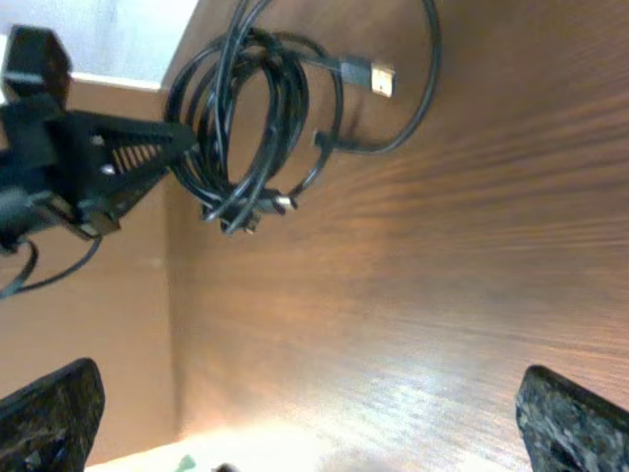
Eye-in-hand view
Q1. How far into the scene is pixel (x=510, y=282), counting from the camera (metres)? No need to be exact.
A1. 0.21 metres

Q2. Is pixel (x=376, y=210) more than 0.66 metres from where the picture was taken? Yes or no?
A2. no

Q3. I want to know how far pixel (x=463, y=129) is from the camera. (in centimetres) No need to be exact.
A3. 23 centimetres

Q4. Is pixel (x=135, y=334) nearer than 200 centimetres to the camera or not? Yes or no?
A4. yes

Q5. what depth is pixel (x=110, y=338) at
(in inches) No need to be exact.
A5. 36 inches

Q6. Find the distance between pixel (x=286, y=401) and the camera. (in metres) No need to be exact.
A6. 0.43 metres

